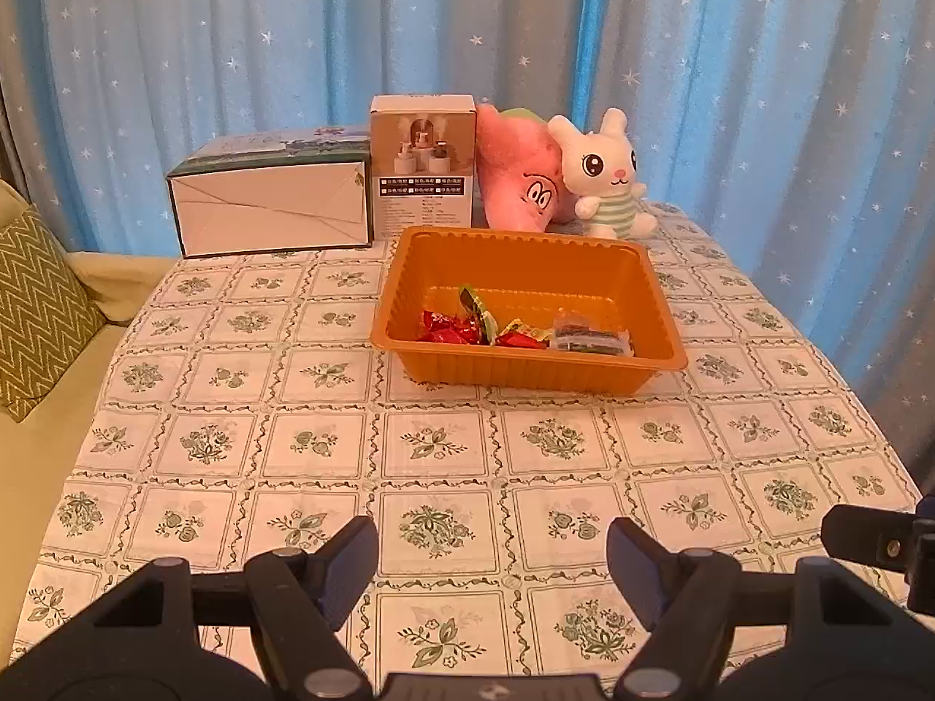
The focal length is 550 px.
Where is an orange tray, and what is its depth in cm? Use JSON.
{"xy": [529, 277], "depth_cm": 61.5}
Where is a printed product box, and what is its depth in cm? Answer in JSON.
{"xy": [419, 135], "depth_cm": 63.0}
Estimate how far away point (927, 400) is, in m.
1.027
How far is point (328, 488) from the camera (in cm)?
41.2
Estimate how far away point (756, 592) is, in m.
0.085
